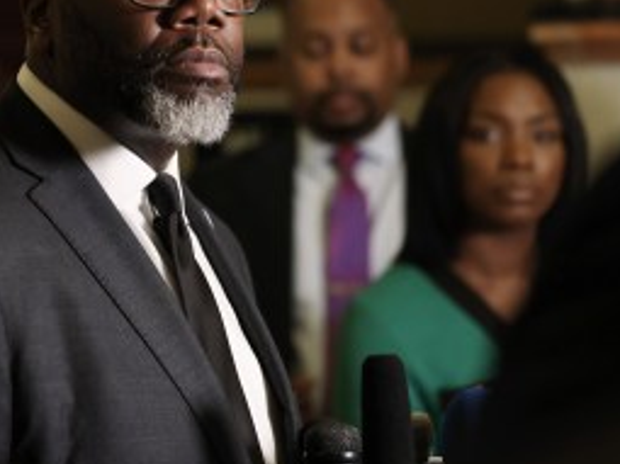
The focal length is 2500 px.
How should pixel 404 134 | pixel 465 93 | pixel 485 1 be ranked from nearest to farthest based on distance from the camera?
pixel 465 93
pixel 404 134
pixel 485 1

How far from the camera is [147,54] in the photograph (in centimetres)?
263

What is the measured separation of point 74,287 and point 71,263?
33 mm

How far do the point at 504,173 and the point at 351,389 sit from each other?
0.62m

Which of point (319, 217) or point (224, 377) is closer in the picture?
point (224, 377)

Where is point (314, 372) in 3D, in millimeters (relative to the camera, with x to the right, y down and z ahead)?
(9, 264, 4688)

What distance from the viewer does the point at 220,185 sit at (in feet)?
16.3

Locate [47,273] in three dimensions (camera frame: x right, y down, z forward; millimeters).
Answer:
(-258, 41, 2452)

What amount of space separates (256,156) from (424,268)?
114 cm

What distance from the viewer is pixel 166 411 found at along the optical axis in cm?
242

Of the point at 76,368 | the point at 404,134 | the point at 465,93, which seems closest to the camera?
the point at 76,368

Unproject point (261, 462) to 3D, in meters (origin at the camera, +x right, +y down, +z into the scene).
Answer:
(-0.05, 0.23, 2.50)

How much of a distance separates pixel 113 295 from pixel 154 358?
77mm

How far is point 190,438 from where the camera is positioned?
2.43 metres

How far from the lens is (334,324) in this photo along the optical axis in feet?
15.6

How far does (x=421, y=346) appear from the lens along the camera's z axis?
3671 millimetres

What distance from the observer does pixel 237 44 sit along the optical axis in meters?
2.71

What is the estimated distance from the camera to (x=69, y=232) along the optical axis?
8.21 ft

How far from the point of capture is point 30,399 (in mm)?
2363

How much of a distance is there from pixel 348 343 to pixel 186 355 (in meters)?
1.24

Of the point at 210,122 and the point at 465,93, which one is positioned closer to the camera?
the point at 210,122

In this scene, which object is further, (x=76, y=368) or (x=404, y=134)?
(x=404, y=134)

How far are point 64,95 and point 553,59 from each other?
2.12m
